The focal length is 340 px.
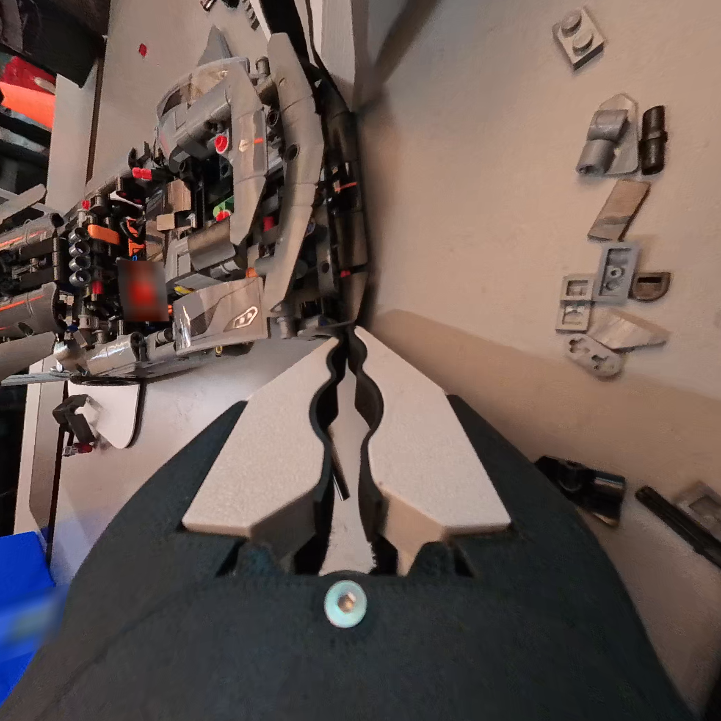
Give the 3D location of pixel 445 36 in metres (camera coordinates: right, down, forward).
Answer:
(0.032, -0.124, 0.135)

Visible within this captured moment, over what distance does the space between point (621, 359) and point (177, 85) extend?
206mm

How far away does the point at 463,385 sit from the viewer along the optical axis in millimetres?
125

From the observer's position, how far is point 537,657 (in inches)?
1.74

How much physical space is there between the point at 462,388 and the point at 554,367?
30mm

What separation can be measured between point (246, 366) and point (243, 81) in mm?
128

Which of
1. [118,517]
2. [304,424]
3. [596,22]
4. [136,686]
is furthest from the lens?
[596,22]

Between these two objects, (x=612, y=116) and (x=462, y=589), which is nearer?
(x=462, y=589)

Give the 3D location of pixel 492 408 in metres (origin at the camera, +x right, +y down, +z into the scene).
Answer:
(0.045, 0.017, 0.119)

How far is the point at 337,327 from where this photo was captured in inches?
5.47

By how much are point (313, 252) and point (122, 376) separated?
0.527ft

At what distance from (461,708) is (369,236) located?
0.146 meters

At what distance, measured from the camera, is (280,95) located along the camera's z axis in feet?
0.435

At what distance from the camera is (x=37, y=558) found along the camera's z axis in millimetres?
390

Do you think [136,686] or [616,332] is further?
[616,332]

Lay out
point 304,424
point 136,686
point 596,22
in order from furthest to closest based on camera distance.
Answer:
point 596,22
point 304,424
point 136,686

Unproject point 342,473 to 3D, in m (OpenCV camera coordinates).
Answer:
(-0.009, 0.052, 0.153)

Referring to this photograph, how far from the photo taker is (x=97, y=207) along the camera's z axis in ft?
0.619

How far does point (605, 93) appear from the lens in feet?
0.346

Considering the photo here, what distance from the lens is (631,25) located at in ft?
0.336

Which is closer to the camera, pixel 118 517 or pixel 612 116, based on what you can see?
pixel 118 517

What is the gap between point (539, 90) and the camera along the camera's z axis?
11.5 cm

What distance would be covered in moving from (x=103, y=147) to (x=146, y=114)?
3.62 inches
